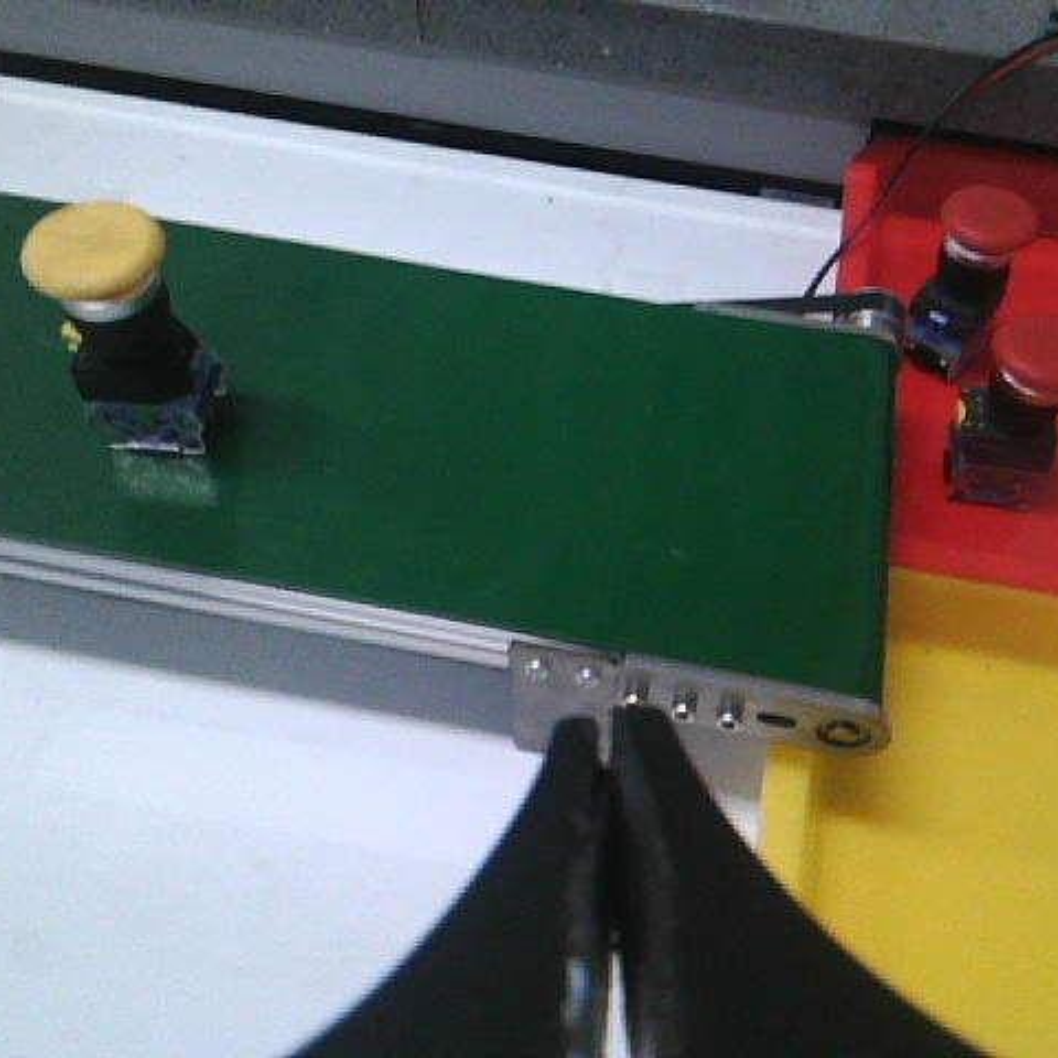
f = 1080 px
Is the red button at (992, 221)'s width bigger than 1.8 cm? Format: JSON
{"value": true}
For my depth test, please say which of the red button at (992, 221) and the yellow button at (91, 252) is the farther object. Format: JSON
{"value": "red button"}
